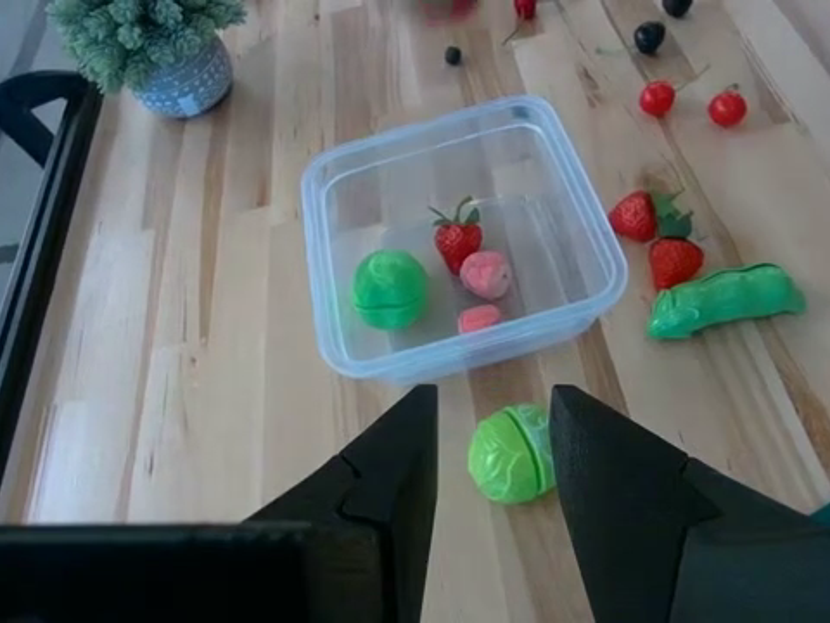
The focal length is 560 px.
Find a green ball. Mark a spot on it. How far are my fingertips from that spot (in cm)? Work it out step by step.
Where the fingertips would meet: at (506, 415), depth ≈ 11.0 cm
Green ball: at (389, 288), depth ≈ 34.8 cm
Forward = object depth - fingertip depth = 34.8 - 11.0 = 23.8 cm
Right of the fingertips ≈ -5.0 cm
Down from the fingertips ≈ -3.7 cm
Total distance = √(forward² + right² + down²) = √(23.8² + (-5.0)² + (-3.7)²) = 24.6 cm
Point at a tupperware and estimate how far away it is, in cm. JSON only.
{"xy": [434, 132], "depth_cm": 37.8}
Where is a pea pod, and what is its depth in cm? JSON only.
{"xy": [723, 298], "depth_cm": 32.2}
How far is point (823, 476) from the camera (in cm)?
29.1
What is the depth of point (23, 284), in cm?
44.1
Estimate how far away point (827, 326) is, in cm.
33.2
